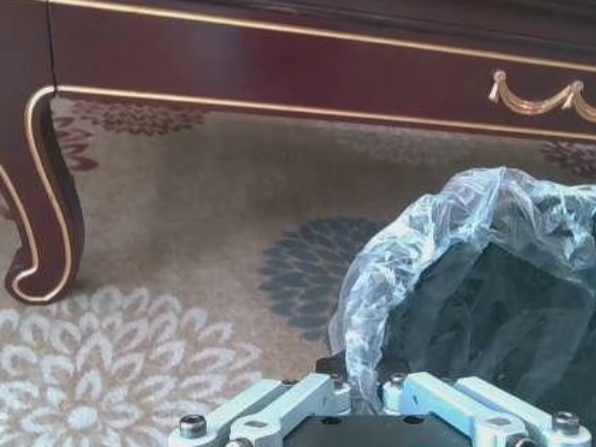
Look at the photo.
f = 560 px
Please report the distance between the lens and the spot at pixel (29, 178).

Its depth is about 65.7 cm.

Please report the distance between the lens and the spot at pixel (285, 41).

Its depth is about 59.4 cm.

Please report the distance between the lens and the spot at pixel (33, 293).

Its depth is about 74.9 cm.

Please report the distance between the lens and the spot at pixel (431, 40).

Its depth is about 61.2 cm.

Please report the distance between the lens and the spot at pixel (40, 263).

Its depth is about 72.6 cm.

